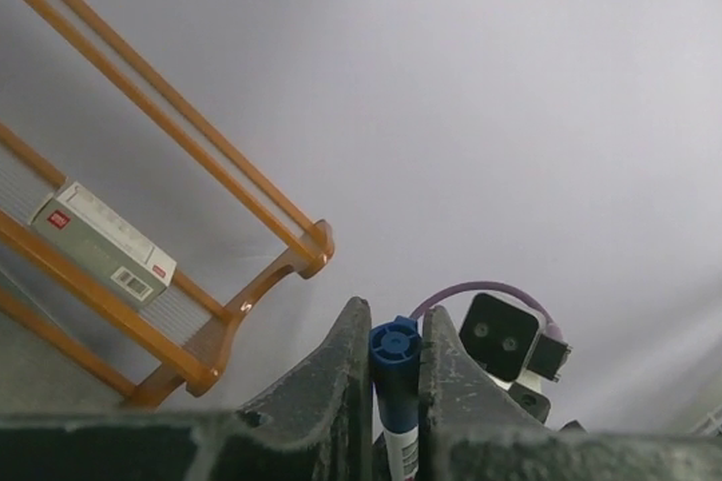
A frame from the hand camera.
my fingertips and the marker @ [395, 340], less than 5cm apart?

Yes

